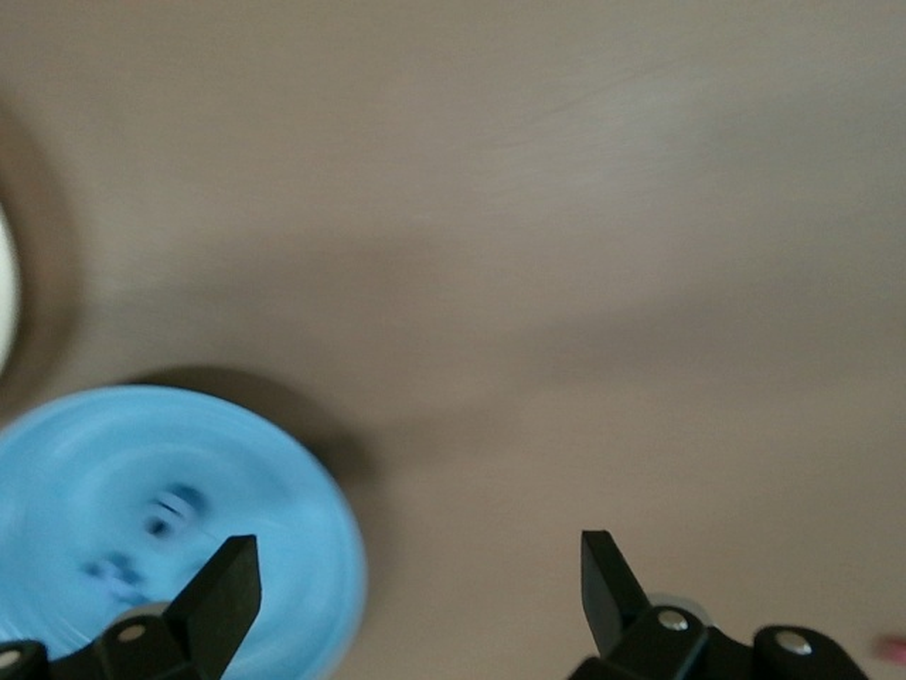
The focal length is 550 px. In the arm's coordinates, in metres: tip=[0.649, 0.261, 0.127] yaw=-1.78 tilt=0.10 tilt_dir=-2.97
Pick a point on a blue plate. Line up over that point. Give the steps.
Blue plate: at (128, 482)
Spot straight below the gripper: (423, 403)
Offset right in the image ≈ -0.154 m
Offset up in the image ≈ -0.035 m
Image right, in the arm's axes = (cos(yaw), sin(yaw)) = (cos(-1.78), sin(-1.78)) = (-0.208, -0.978)
Image up, in the arm's axes = (-sin(yaw), cos(yaw)) = (0.978, -0.208)
Move = offset right * image right + offset up * image up = -0.154 * (-0.208, -0.978) + (-0.035) * (0.978, -0.208) = (-0.002, 0.158) m
Goal = tip + move = (0.649, 0.261) + (-0.002, 0.158) = (0.647, 0.419) m
Length of the move = sqrt((-0.002)^2 + 0.158^2) = 0.158 m
Lined up before moving (within 0.02 m)? 0.158 >= 0.02, so no
